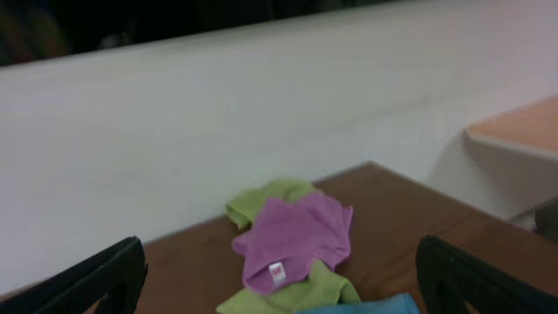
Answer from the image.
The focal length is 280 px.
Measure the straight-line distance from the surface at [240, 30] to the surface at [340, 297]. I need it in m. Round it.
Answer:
0.48 metres
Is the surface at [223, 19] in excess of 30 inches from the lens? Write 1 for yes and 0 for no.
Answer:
0
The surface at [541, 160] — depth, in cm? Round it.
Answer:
70 centimetres
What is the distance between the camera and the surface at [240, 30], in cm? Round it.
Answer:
54 centimetres
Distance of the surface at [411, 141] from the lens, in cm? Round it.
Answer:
79 centimetres
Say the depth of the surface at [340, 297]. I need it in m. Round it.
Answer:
0.31 metres
